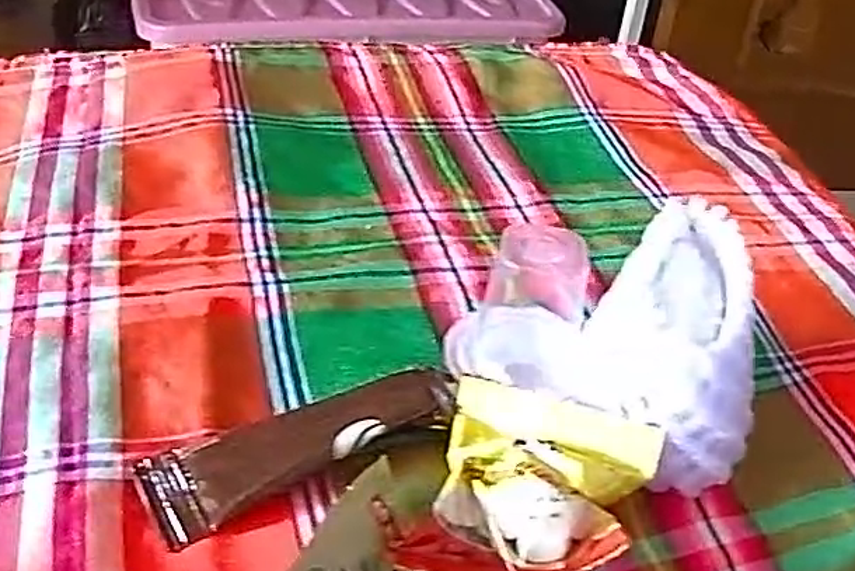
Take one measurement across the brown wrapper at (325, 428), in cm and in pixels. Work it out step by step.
True size ~ 8.6 cm
Edges: (149, 511), (444, 373)
Apparent size = sqrt((444 - 149)**2 + (511 - 373)**2) = 326 px
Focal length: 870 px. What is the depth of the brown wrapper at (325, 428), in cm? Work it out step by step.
Depth = focal length * true size / apparent size = 870 * 8.6 / 326 = 23.0 cm
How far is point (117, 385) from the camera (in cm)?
22.6
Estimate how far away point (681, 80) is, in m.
0.424
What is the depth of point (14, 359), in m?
0.228
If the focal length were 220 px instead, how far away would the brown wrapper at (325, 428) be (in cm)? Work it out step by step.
Depth = focal length * true size / apparent size = 220 * 8.6 / 326 = 5.8 cm
